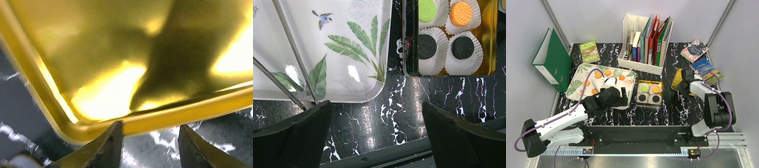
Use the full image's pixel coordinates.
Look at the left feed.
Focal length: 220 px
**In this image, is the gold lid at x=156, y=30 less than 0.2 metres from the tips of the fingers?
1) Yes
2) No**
1) Yes

